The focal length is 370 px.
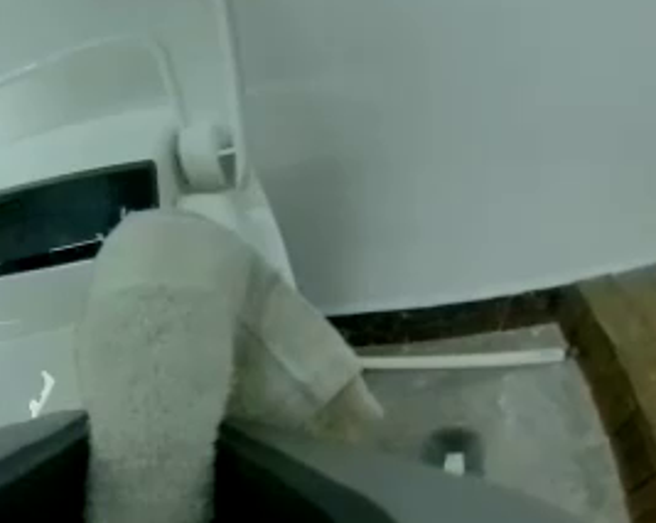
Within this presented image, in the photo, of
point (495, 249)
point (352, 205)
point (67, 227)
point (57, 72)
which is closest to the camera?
point (67, 227)

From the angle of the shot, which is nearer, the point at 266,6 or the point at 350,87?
the point at 266,6

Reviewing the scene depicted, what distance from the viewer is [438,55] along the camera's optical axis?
394mm

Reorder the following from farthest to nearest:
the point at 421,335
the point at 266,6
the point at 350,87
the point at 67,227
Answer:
the point at 421,335
the point at 350,87
the point at 266,6
the point at 67,227

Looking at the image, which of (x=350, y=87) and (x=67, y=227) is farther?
(x=350, y=87)

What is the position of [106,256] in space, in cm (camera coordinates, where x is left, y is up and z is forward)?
(5.9, 0.1, 8.9)

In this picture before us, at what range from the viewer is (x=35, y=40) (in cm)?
14.8

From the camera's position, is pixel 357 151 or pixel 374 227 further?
pixel 374 227

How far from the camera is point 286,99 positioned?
39.9 centimetres

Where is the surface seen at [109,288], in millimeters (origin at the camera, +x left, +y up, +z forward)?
(55, -8, 84)

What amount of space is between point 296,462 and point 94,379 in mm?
52

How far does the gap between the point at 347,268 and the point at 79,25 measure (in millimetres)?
452

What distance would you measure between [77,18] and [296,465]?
9.18 inches

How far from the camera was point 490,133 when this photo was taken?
1.512ft

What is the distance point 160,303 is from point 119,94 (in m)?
0.164

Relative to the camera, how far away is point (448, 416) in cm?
56.8

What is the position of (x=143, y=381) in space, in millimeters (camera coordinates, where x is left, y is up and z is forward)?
(40, -29, 76)

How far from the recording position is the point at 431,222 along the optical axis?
20.87 inches

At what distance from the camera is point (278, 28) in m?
0.351

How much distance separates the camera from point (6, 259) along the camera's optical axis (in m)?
0.133

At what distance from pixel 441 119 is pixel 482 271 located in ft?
0.820

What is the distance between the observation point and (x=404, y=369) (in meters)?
0.624

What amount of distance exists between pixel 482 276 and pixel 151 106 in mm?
542
